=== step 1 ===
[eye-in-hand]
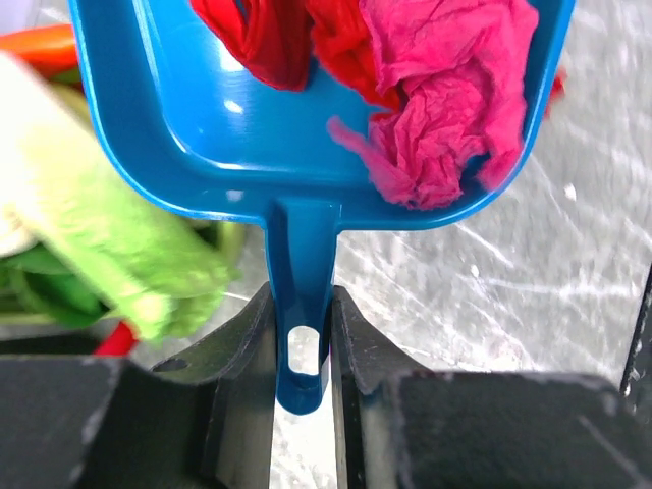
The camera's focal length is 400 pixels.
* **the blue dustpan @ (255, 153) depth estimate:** 12.6 centimetres
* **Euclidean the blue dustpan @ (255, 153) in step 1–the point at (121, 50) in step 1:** 4.6 centimetres
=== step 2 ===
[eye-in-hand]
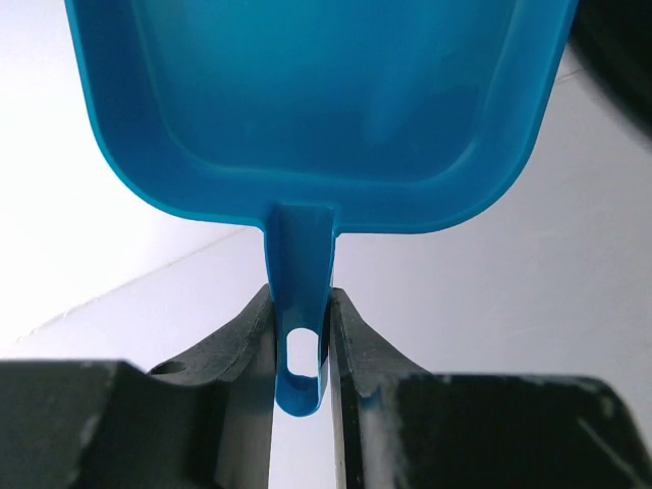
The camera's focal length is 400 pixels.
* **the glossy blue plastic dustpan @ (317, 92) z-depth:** 11.9 centimetres
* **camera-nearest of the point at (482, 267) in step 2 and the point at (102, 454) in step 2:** The point at (102, 454) in step 2
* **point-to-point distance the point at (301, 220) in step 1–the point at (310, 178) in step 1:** 1.7 centimetres
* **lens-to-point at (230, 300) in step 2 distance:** 42.8 centimetres
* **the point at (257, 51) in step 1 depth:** 9.9 centimetres
